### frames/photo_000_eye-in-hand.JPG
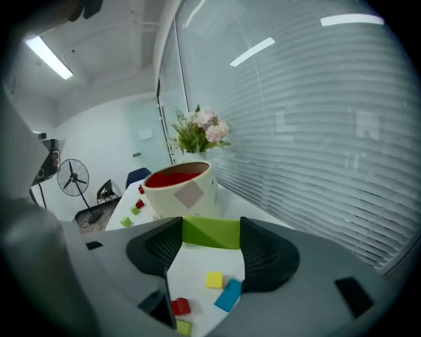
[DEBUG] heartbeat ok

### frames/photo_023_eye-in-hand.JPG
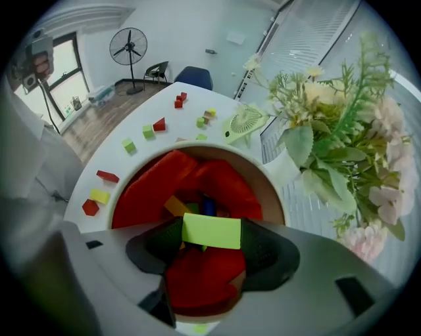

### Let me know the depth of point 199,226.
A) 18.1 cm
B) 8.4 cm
B) 8.4 cm

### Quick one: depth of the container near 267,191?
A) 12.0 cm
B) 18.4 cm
A) 12.0 cm

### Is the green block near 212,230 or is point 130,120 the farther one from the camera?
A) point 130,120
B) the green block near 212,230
A) point 130,120

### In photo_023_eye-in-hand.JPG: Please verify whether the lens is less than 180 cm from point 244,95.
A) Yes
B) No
A) Yes

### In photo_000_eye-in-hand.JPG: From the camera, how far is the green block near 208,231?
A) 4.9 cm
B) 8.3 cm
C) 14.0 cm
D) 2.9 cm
B) 8.3 cm

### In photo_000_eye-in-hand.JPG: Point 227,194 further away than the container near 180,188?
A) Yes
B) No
A) Yes

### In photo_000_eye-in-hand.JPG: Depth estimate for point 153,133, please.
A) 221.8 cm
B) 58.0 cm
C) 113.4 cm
A) 221.8 cm

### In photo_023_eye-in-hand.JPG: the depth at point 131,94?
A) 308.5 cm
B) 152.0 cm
B) 152.0 cm

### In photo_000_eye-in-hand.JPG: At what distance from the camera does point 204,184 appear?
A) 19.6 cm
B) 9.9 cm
A) 19.6 cm

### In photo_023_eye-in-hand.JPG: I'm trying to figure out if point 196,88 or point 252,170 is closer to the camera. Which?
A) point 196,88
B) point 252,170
B) point 252,170

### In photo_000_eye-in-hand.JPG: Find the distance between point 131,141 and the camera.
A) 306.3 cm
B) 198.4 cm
B) 198.4 cm

